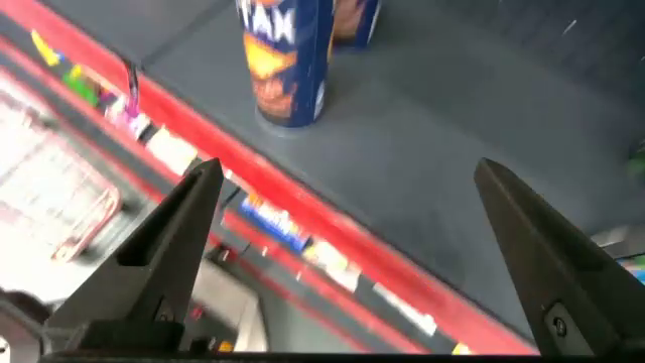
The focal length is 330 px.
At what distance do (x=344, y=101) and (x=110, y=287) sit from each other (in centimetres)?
28.3

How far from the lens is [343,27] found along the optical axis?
323 millimetres

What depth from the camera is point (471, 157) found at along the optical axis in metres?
0.310

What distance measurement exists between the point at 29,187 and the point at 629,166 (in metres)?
1.613

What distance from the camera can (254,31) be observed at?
0.678 feet

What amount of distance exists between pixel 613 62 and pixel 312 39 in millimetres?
345

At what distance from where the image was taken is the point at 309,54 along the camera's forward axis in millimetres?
226

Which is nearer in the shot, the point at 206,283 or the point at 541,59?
the point at 541,59

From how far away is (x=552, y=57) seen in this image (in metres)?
0.376

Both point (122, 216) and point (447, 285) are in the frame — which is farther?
point (122, 216)

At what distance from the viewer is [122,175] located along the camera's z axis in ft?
4.021

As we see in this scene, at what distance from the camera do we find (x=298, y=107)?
27.6 centimetres

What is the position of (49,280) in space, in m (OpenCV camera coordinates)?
(-0.924, 0.332, 1.117)

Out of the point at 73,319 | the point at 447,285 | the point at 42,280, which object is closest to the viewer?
the point at 73,319

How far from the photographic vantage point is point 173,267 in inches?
3.37

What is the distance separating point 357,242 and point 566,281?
211mm

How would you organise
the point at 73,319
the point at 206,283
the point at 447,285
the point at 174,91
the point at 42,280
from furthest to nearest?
the point at 42,280
the point at 206,283
the point at 174,91
the point at 447,285
the point at 73,319

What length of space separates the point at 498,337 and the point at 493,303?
2.7 centimetres

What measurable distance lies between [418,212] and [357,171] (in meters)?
0.063

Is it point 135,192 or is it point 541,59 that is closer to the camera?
point 541,59

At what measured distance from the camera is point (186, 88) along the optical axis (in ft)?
1.068

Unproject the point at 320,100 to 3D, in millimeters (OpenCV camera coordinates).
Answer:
(-1, -73, 294)

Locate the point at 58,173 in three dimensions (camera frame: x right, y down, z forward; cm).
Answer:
(-97.0, -3.4, 121.2)
